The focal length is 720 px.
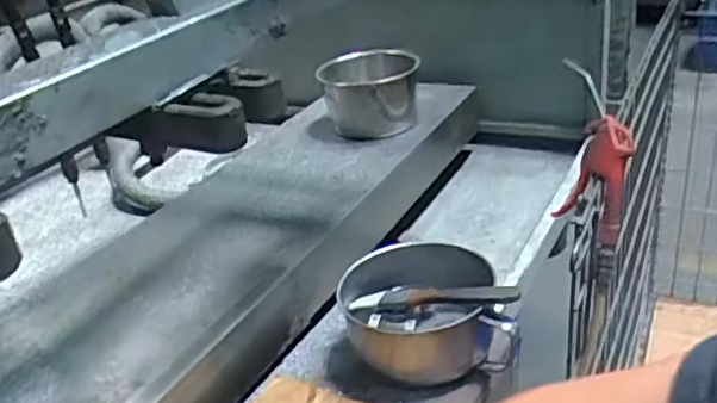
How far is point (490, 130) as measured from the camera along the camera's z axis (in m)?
1.228

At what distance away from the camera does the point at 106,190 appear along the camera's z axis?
1176 millimetres

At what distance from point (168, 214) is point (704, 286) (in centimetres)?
134.1

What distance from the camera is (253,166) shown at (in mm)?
1004

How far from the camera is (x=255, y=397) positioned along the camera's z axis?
672 mm

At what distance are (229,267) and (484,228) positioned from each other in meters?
0.424

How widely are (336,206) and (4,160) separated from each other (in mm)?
532

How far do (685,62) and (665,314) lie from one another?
0.589 metres

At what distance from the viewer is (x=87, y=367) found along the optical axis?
2.151ft

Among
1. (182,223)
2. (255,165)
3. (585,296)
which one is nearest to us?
(585,296)

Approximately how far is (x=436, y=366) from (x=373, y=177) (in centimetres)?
37.9

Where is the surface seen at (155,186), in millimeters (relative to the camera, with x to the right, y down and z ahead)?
(-318, -23, 1130)

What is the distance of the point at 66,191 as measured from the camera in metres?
1.220

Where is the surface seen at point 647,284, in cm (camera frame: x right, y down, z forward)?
(67.1, 19.2, 167.8)

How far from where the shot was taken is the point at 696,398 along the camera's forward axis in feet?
0.942

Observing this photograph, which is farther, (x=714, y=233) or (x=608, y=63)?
(x=714, y=233)

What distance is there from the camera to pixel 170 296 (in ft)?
2.377

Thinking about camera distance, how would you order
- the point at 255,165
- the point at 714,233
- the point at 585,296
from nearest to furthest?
the point at 585,296
the point at 255,165
the point at 714,233

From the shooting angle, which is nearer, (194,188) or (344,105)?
(194,188)

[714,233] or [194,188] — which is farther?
[714,233]

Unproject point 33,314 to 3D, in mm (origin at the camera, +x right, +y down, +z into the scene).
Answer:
(-333, 115, 741)

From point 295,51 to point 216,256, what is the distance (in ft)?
1.227

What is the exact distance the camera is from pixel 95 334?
69.2cm
